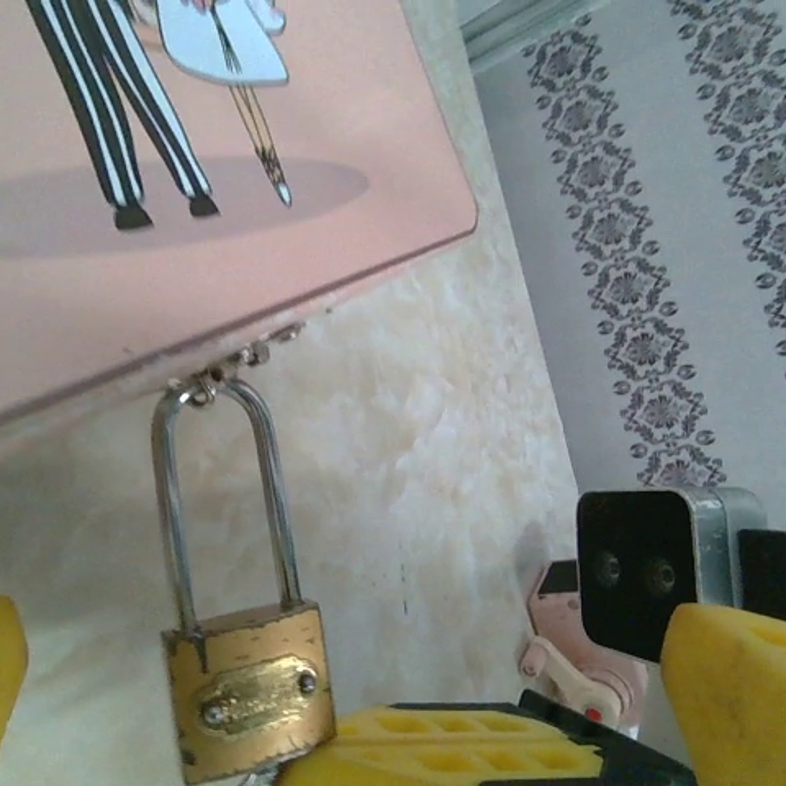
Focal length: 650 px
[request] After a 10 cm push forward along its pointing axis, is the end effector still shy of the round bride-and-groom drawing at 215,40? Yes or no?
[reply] no
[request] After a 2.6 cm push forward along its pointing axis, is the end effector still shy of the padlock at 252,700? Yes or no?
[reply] no
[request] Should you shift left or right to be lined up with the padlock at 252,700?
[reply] Left.
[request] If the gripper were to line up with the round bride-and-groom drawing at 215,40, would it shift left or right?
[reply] Easy: left.
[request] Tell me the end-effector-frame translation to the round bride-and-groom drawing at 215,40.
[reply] You'd move 2.2 cm left, 7.9 cm up and 5.6 cm forward.
